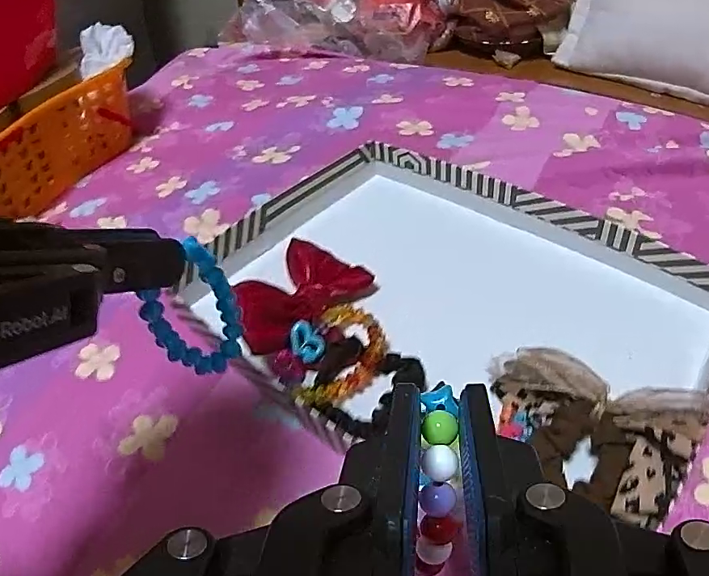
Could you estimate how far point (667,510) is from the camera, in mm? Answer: 164mm.
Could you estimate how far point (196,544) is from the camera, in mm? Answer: 67mm.
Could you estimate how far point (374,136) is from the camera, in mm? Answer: 528mm.
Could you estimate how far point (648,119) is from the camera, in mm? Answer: 495mm.
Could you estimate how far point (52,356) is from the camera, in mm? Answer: 342mm.
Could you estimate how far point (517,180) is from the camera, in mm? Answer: 412mm.
